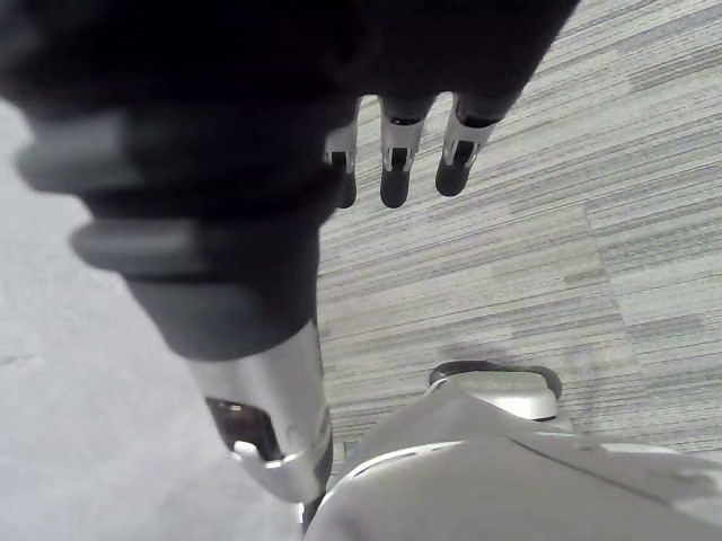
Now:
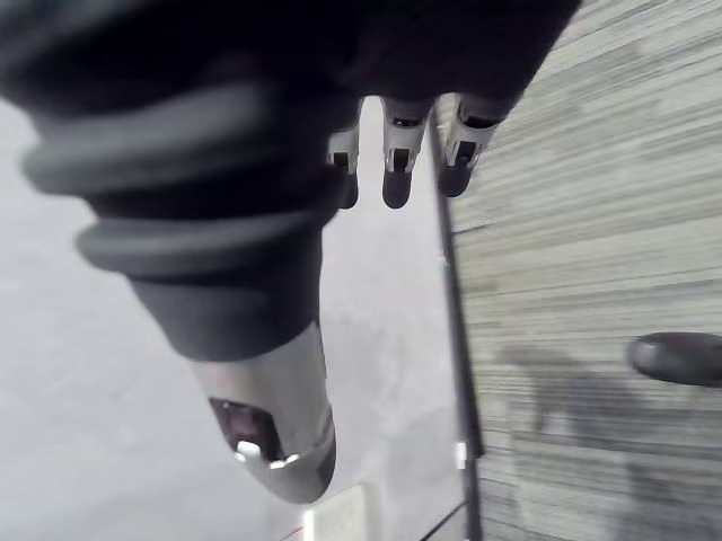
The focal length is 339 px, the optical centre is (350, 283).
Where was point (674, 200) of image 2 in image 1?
[453, 252]
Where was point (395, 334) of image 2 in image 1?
hidden
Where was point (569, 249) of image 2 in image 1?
[384, 295]
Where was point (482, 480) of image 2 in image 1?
hidden
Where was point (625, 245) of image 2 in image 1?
[423, 290]
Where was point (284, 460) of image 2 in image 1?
on the gripper
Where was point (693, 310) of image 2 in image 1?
[471, 343]
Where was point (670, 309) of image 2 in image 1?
[456, 343]
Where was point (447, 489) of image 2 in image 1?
out of view
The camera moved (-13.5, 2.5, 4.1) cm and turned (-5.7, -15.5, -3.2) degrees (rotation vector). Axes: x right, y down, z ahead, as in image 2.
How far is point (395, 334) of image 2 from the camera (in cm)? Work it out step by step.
In image 1: hidden, so can't triangulate
Depth by eye ~ 54.9 cm
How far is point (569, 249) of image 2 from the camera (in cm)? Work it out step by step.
In image 1: (384, 295)
Lens distortion: small
With the camera's turn undone = (384, 295) rotated by (5.7, 15.5, 3.2) degrees = (482, 265)
Parallax in x = 482 - 569 = -87 px
Pixels from centre = 482 - 350 = 132 px
Depth = (focal length * move right - pixels from centre * move ahead) / parallax = (339 * (-13.5) - 132 * 4.1) / (-87) = (-4576.5 - 541.2) / (-87) = -5117.7 / (-87) = 58.8 cm
